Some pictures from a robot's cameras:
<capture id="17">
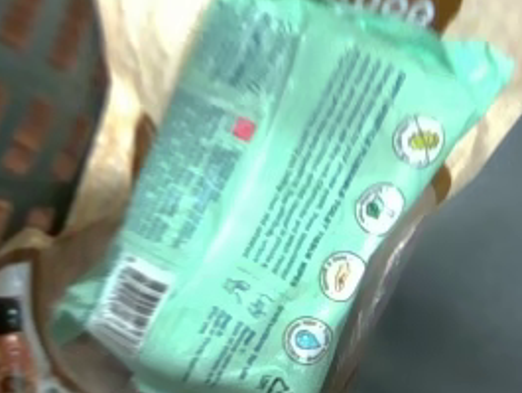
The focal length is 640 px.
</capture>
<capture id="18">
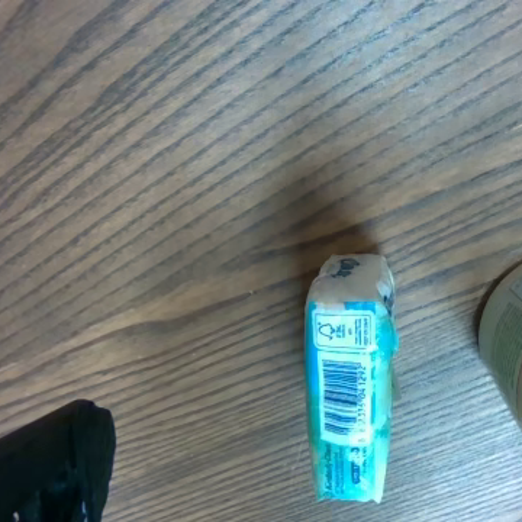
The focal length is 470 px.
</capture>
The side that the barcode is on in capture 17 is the left.
